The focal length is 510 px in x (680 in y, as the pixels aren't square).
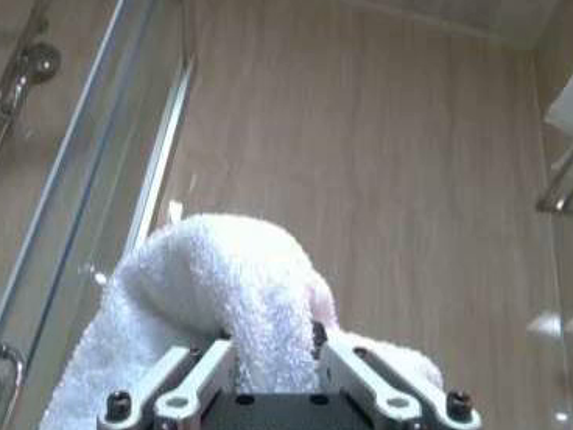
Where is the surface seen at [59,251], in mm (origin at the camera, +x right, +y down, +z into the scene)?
(-381, 46, 821)

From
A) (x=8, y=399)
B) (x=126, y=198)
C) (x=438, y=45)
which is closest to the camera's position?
(x=8, y=399)

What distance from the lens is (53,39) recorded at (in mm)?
1483

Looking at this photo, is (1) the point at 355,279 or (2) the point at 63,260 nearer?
(2) the point at 63,260

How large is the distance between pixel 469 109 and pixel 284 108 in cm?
57.8

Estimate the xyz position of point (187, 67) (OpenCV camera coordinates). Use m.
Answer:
(-0.300, -0.331, 1.481)

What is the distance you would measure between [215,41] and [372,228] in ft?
2.15

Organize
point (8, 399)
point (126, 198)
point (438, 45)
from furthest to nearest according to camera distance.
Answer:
point (438, 45) > point (126, 198) > point (8, 399)

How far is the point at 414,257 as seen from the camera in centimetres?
138.1

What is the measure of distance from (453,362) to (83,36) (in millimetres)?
1258

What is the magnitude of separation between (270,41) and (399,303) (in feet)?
2.38

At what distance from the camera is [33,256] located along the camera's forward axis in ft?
2.42

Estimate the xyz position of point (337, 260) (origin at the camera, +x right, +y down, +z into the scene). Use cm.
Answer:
(12.7, 8.9, 134.7)

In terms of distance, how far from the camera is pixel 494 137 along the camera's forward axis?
157.1 cm

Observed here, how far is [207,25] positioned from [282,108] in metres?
0.34

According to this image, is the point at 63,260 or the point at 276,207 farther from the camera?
the point at 276,207

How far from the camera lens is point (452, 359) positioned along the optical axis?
4.240ft

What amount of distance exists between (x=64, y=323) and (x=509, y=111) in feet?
4.51

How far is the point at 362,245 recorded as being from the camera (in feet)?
4.50

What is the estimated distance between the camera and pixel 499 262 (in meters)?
1.41

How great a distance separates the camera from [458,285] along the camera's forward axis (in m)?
1.37

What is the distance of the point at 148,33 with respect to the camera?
1.13 m

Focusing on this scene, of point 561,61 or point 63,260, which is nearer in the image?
point 63,260
